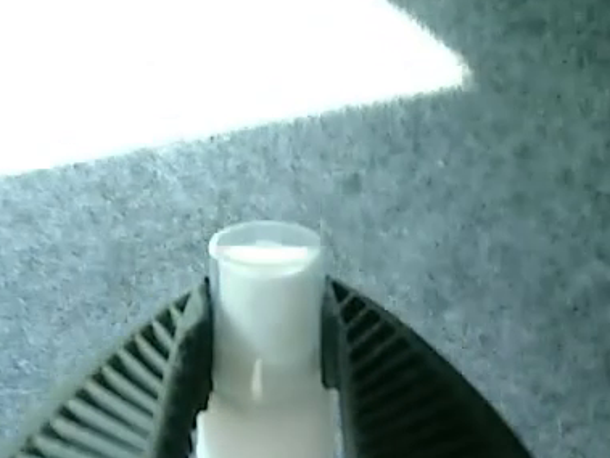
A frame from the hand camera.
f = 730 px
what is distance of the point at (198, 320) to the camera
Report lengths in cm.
12.3 centimetres
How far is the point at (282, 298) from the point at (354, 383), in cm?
2.3 centimetres
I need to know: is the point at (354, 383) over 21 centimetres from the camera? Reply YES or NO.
NO
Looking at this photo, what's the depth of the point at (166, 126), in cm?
25.5 centimetres
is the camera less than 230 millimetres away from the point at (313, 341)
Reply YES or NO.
YES
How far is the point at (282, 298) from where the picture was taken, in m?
0.126 metres
